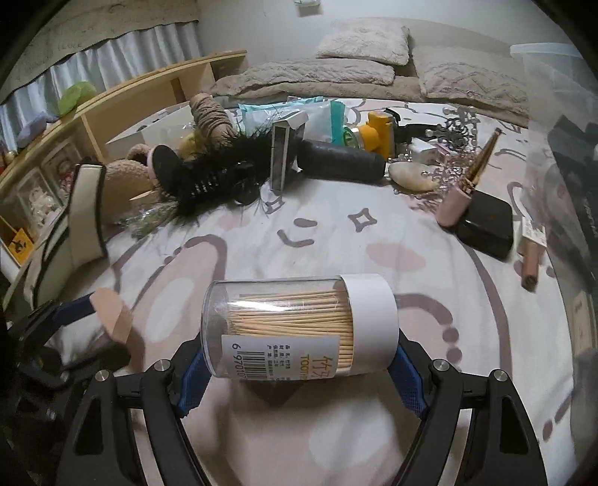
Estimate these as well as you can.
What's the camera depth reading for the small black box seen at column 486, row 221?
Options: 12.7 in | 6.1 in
6.1 in
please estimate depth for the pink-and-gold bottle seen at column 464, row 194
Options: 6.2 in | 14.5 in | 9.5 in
6.2 in
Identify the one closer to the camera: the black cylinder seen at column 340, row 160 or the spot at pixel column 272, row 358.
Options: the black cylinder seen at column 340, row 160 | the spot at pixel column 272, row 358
the spot at pixel column 272, row 358
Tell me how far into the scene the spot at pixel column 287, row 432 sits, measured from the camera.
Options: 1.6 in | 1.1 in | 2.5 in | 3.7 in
3.7 in
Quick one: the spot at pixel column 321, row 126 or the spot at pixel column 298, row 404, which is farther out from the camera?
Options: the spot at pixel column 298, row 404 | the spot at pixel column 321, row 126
the spot at pixel column 321, row 126
